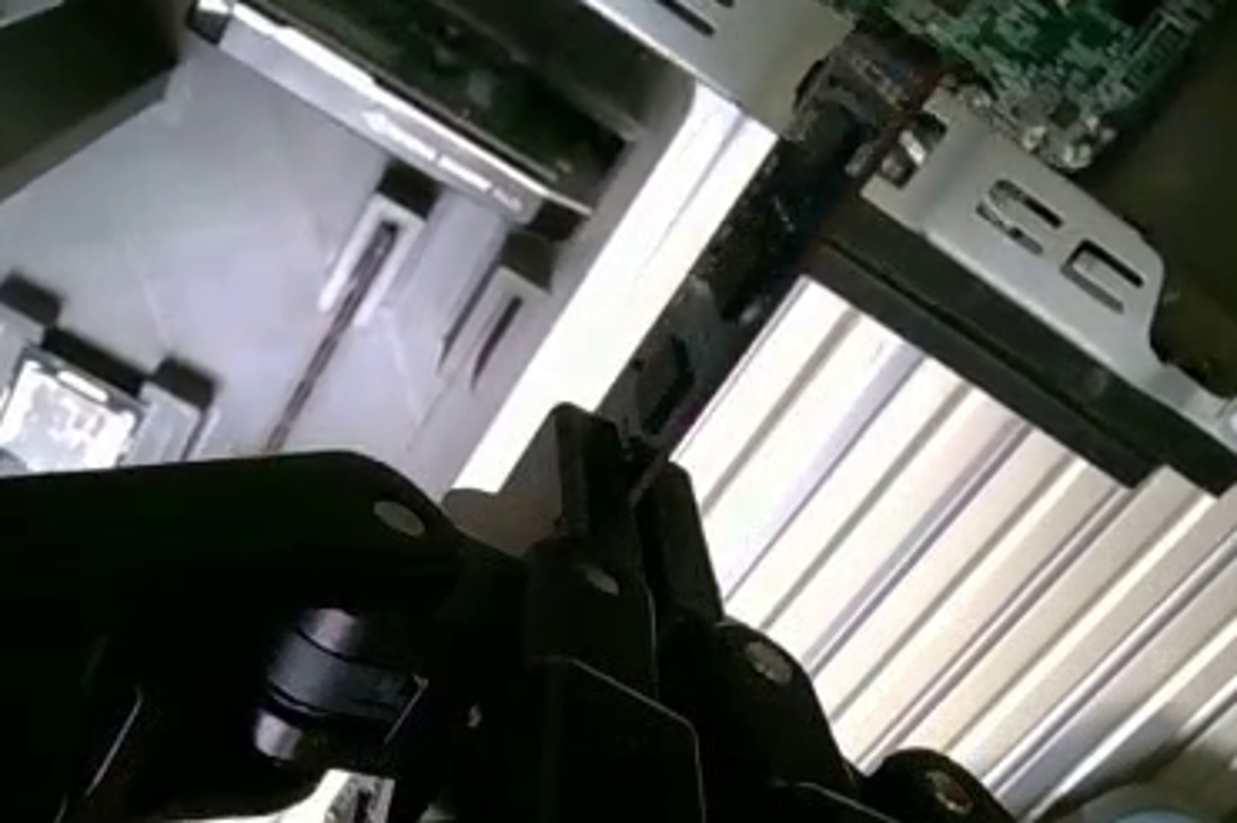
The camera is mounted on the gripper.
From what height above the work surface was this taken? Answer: ~34.2 cm.
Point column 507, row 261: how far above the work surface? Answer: ~1.9 cm.
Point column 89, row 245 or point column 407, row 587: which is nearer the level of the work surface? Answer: Point column 89, row 245.
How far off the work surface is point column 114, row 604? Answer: ~27.1 cm.
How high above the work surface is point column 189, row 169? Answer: ~0.0 cm.
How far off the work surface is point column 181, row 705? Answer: ~26.5 cm.
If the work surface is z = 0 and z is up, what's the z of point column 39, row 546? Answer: ~26.9 cm.
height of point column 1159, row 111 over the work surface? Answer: ~1.8 cm.
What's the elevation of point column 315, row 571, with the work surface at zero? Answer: ~26.0 cm.
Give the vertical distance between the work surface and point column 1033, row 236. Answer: ~16.7 cm.
